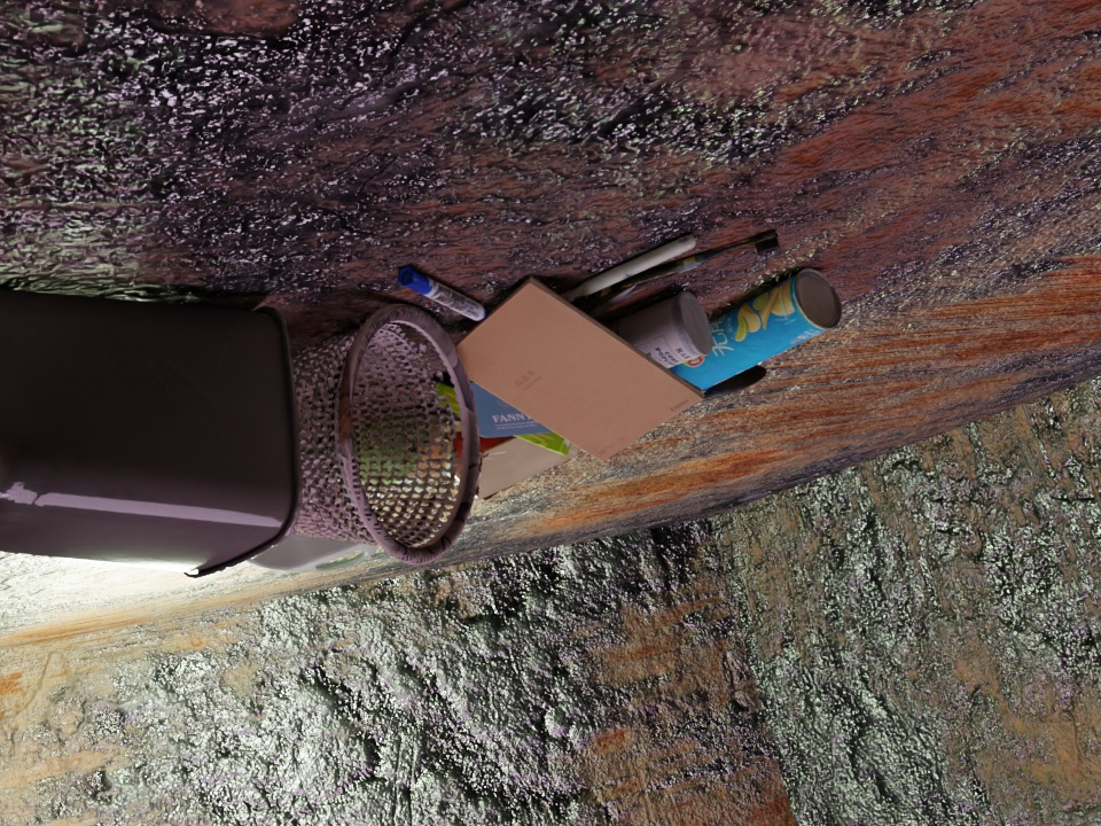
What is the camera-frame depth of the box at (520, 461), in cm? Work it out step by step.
Opposite edges: (481, 460), (575, 454)
Actual size across the view ≈ 11.5 cm
Apparent size = sqrt((575 - 481)^2 + (460 - 454)^2) = 94 px
Focal length ≈ 1050 px
Distance from the camera = focal length * actual size / apparent size = 1050 * 11.5 / 94 = 128.5 cm
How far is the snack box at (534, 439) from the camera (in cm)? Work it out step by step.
Opposite edges: (437, 382), (563, 456)
Actual size across the view ≈ 16.4 cm
Apparent size = sqrt((563 - 437)^2 + (456 - 382)^2) = 146 px
Distance from the camera = focal length * actual size / apparent size = 1050 * 16.4 / 146 = 117.9 cm
